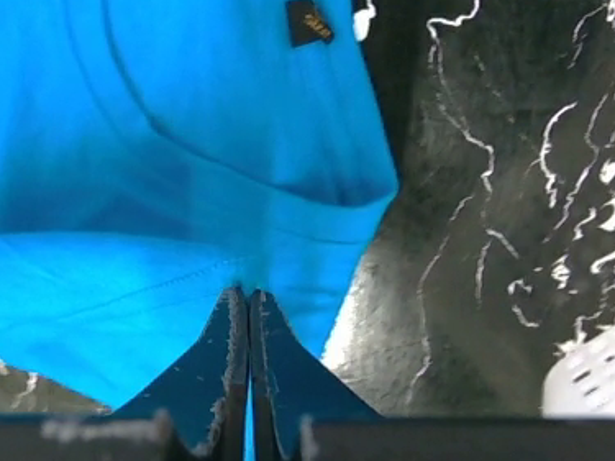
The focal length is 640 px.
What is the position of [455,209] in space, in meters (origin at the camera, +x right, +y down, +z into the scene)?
(0.058, -0.009, 0.261)

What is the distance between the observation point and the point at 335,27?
237 millimetres

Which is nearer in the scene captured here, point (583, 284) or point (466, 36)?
point (466, 36)

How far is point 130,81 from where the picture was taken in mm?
246

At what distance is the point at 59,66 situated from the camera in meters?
0.245

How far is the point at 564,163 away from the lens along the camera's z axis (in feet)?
0.831

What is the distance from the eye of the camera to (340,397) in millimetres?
88

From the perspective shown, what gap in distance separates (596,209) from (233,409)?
0.215m

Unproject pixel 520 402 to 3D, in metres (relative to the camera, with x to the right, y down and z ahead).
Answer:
(0.092, 0.075, 0.288)

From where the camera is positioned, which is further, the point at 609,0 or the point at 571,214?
the point at 571,214

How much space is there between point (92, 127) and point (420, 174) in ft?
0.434

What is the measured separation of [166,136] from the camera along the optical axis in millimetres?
251

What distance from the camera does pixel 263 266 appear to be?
0.864 feet

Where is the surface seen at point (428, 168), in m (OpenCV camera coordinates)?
(0.047, -0.025, 0.256)

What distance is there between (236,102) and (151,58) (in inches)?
1.46

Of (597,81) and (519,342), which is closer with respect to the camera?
(597,81)

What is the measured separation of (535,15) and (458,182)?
67mm

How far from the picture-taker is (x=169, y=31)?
0.787ft

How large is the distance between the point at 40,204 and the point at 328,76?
13.2 cm

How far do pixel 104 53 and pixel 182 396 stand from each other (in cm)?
19.1

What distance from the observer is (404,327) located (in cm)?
27.9
